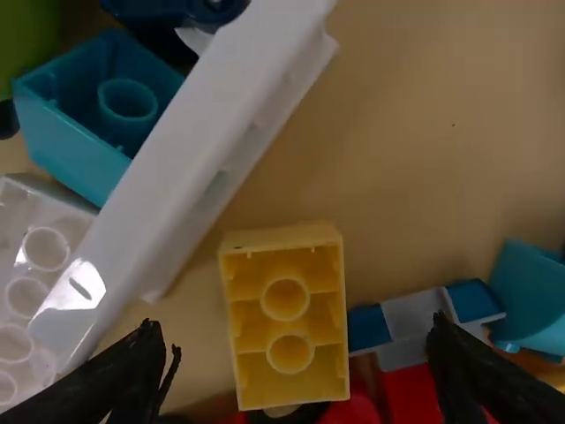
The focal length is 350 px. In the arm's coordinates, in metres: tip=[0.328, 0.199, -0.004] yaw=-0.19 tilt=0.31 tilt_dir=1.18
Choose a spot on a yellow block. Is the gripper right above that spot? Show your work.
Yellow block: at (281, 273)
Spot straight below the gripper: (291, 338)
Offset right in the image: about -0.003 m
Offset up in the image: about 0.019 m
Image right, in the arm's axes = (cos(yaw), sin(yaw)) = (cos(-0.19), sin(-0.19)) = (0.982, -0.189)
Image up, in the arm's axes = (-sin(yaw), cos(yaw)) = (0.189, 0.982)
Move = offset right * image right + offset up * image up = -0.003 * (0.982, -0.189) + 0.019 * (0.189, 0.982) = (0.001, 0.019) m
New position = tip + move = (0.328, 0.199) + (0.001, 0.019) = (0.329, 0.218) m
Length of the move = sqrt(0.001^2 + 0.019^2) = 0.019 m
Lined up (within 0.02 m)? 0.019 < 0.02, so yes
